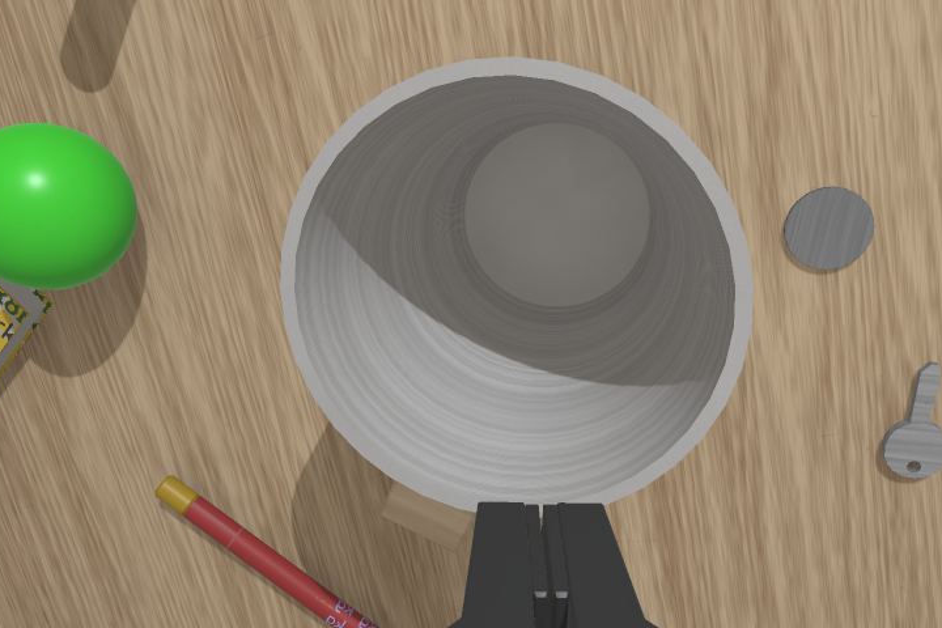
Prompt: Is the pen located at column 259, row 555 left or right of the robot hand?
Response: The answer is left.

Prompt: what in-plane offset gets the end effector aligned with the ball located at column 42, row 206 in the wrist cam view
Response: 0.134 meters left and 0.023 meters up to line up with the ball located at column 42, row 206.

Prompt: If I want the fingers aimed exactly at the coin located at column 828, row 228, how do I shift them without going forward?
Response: Correction is 0.091 meters right and 0.017 meters up.

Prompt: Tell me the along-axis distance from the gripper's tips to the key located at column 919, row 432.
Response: 0.103 meters ahead.

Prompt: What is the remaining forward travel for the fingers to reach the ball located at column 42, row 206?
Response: Close to 0.116 meters.

